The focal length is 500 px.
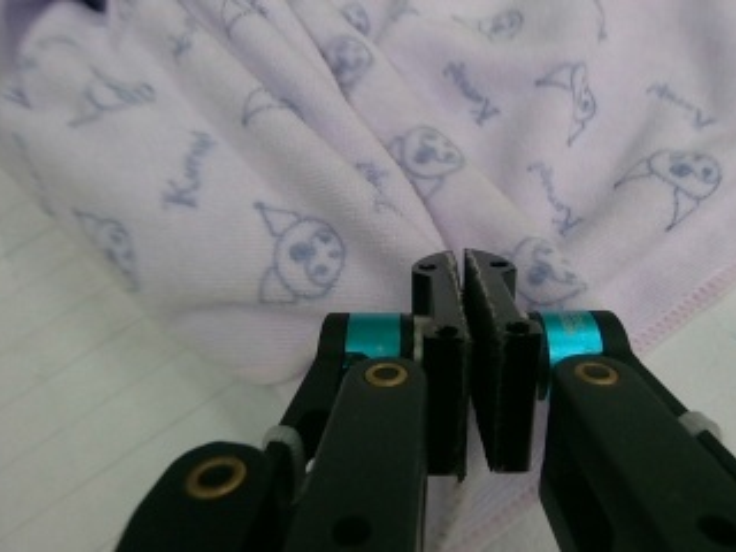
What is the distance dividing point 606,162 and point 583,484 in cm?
13.3

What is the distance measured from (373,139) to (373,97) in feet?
0.082

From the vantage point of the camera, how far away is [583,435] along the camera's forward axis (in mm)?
60

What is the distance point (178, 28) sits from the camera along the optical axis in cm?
17.8

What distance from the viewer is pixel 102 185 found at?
0.489 ft

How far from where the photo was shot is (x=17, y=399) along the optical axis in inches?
6.65

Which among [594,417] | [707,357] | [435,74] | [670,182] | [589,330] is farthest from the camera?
[435,74]

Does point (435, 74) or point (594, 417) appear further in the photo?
point (435, 74)

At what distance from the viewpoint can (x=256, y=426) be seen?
5.67 inches

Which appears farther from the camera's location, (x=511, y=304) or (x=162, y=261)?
(x=162, y=261)

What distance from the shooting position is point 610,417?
0.059 metres

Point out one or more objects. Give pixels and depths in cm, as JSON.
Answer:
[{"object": "fabric", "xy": [265, 173], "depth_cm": 14.7}]

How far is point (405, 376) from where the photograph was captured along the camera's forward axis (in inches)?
2.78

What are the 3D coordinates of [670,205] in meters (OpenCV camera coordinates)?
(0.098, -0.023, 0.155)

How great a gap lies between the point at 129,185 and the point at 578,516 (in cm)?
13.9

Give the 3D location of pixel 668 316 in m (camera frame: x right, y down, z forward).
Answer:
(0.089, 0.012, 0.141)

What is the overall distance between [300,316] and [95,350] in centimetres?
8.1

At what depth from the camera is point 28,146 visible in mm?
164
